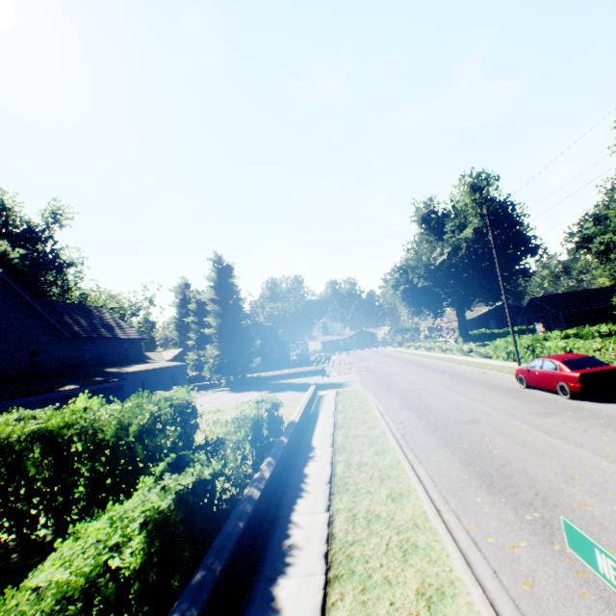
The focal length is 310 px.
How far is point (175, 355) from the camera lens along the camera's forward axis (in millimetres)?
68062

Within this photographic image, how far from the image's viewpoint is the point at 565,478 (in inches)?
264

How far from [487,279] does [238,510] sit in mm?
41289

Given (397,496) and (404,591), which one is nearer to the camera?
(404,591)

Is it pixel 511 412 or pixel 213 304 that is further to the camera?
pixel 213 304

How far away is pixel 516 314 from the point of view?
59.1 meters

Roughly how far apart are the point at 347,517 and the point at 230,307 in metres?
30.9

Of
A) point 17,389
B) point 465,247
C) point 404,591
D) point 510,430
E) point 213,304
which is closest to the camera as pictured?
point 404,591

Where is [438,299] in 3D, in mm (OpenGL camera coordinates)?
(19981, 1253, -47188)

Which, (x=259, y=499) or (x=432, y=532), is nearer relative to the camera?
(x=432, y=532)

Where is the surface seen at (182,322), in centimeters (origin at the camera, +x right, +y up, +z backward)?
(-3115, -370, -7638)

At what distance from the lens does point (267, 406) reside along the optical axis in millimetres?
10797

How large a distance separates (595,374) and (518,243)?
3953cm

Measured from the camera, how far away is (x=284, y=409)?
18562 mm

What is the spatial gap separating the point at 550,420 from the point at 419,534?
813cm

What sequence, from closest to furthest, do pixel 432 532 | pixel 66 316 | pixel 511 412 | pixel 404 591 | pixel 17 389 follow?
1. pixel 404 591
2. pixel 432 532
3. pixel 511 412
4. pixel 17 389
5. pixel 66 316

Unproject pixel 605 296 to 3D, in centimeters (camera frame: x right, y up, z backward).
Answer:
(3388, 126, -3503)

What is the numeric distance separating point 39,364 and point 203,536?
25823mm

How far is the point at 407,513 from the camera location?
605 centimetres

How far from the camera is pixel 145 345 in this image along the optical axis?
77875 millimetres

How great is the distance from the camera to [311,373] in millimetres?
36156

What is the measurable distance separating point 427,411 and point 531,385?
5.75 metres

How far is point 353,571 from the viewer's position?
4.73 meters
